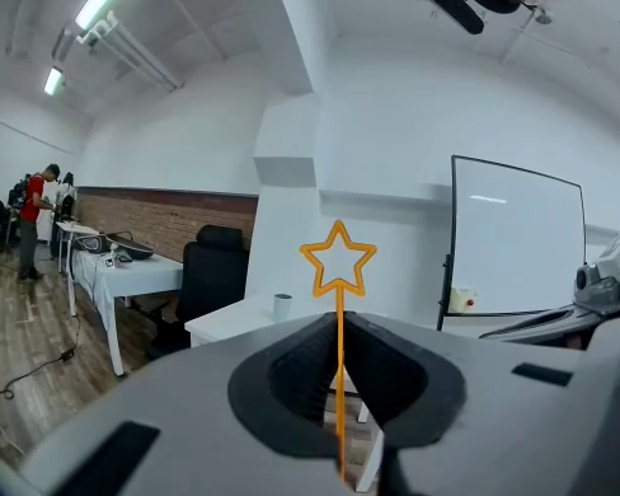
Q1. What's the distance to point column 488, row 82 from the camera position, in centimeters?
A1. 81.6 centimeters.

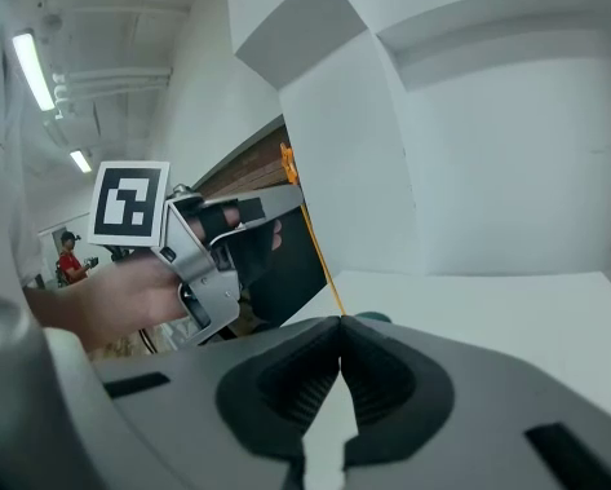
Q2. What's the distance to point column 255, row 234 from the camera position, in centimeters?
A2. 21.0 centimeters.

